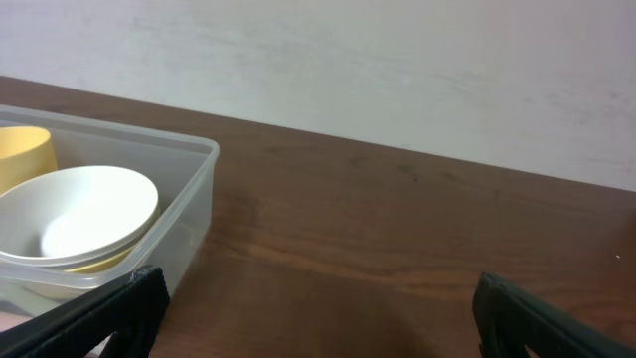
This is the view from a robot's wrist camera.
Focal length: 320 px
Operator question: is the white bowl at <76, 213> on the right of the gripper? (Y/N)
N.
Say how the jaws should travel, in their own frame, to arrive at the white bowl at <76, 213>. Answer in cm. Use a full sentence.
Shift 22.7 cm to the left, 8.4 cm down and 18.6 cm forward.
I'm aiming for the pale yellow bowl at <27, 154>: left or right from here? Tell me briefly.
Left, as far as I can tell.
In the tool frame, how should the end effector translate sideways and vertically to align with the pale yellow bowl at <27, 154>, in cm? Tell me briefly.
Shift 24.8 cm to the left and 2.4 cm down.
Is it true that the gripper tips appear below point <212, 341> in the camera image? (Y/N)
N.
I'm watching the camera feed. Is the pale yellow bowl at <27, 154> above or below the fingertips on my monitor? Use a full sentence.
The pale yellow bowl at <27, 154> appears above the fingertips in the picture.
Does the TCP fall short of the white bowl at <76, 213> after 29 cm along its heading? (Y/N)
N.
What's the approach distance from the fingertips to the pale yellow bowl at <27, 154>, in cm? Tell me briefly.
18.3 cm in the pointing direction.
